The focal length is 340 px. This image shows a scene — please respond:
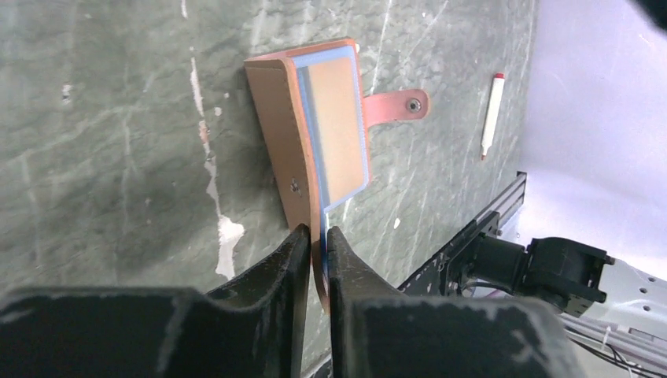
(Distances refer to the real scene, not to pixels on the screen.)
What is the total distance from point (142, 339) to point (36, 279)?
5.09 inches

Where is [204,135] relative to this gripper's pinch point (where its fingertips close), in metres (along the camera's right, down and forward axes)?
(-0.055, -0.044, 0.011)

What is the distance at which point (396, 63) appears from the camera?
26.8cm

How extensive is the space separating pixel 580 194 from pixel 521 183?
103 mm

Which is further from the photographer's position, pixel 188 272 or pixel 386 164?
pixel 386 164

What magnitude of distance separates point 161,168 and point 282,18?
101 millimetres

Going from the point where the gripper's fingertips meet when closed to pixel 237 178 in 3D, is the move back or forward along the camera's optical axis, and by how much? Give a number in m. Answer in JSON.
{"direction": "forward", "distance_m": 0.029}

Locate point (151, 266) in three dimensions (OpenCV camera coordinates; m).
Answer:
(-0.082, 0.034, 0.153)

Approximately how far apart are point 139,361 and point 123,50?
0.446ft

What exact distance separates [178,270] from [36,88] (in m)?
0.092

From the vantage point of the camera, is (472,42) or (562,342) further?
(472,42)

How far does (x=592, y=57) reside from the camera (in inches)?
22.04

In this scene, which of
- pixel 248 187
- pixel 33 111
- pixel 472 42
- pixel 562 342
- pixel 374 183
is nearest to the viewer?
pixel 562 342

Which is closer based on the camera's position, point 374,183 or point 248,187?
point 248,187

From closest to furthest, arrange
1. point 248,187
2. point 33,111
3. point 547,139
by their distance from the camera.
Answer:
1. point 33,111
2. point 248,187
3. point 547,139

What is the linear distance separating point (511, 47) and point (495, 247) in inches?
11.00

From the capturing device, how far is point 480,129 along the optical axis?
436 mm

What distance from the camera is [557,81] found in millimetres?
603

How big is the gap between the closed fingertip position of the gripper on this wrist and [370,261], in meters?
0.158

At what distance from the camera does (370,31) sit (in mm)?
236

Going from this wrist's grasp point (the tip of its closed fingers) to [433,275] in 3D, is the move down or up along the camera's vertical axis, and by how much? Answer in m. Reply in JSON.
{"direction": "down", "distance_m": 0.084}

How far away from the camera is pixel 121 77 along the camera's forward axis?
0.428 ft

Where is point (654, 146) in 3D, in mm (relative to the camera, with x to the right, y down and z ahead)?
(519, -72, 541)

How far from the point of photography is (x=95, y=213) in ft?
0.435

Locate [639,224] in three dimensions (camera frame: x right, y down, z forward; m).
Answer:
(0.536, 0.059, 0.585)

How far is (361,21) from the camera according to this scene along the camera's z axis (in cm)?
22.8

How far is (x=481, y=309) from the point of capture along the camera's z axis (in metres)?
0.034
